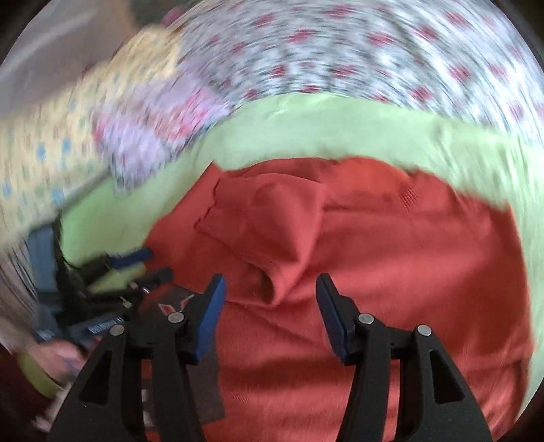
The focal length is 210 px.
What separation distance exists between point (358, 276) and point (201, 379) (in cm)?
16.4

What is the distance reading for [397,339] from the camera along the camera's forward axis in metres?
0.07

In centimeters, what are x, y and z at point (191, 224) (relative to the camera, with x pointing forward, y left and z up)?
(27.1, 10.7, 0.4)

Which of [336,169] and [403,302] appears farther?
[336,169]

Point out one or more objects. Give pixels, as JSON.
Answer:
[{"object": "folded sleeve", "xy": [272, 221]}]

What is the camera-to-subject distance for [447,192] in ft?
0.64

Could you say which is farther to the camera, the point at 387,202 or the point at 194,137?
the point at 194,137

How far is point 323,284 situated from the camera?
0.10 metres

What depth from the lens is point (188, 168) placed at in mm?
416

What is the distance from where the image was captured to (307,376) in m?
0.13

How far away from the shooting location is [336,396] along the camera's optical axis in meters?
0.11

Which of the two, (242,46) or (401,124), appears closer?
(401,124)

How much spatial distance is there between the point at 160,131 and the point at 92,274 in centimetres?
38.5

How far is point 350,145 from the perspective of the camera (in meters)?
0.31

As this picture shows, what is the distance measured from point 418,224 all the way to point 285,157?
0.761 feet

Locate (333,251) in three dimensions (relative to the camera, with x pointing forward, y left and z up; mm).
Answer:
(195, -59, -23)

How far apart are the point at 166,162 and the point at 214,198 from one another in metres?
0.28

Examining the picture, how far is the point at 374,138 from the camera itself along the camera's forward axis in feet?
0.97
